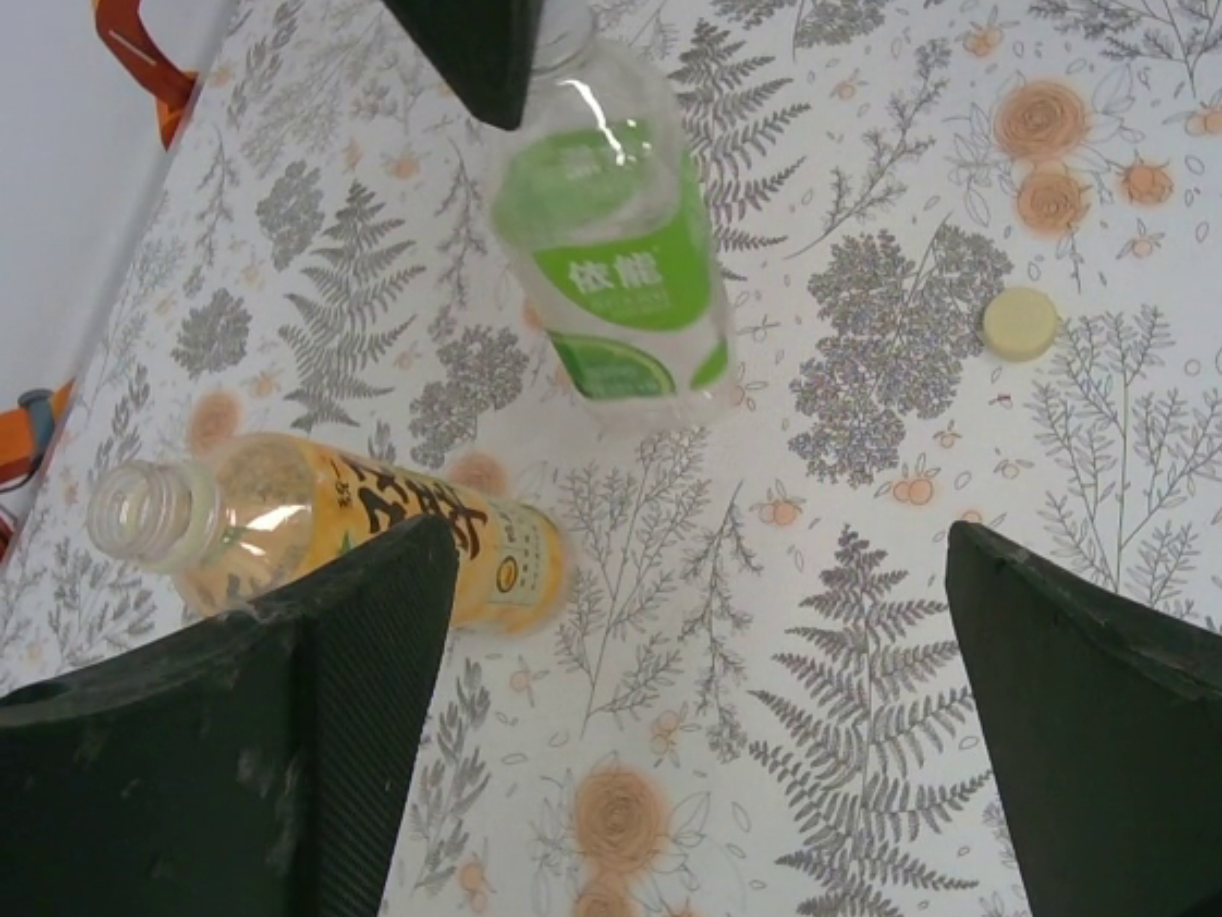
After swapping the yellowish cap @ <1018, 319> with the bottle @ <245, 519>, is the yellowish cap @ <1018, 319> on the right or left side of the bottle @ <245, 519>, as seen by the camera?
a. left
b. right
a
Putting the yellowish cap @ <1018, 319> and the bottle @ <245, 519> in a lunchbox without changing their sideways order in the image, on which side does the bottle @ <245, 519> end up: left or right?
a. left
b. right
a
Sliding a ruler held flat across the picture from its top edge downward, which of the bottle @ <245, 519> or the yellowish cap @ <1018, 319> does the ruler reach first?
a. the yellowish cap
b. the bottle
a
